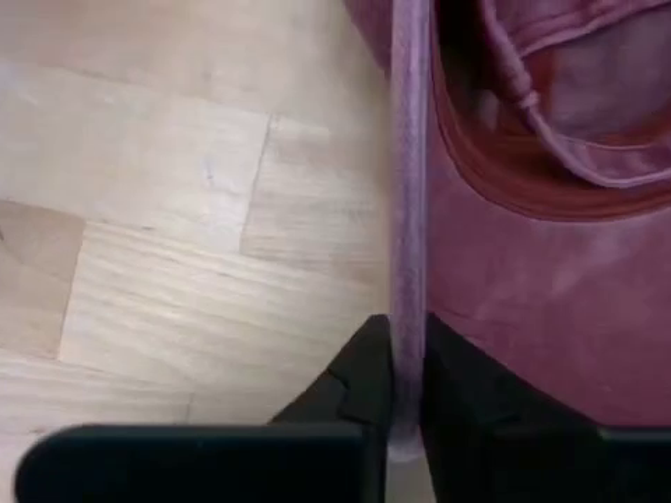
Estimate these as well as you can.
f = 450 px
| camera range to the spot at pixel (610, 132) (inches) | 5.7 |
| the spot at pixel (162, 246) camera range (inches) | 6.6 |
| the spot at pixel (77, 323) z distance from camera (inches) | 6.7 |
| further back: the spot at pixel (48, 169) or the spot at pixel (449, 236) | spot at pixel (48, 169) |
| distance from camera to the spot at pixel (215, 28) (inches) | 6.7 |
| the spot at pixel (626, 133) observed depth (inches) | 5.8 |
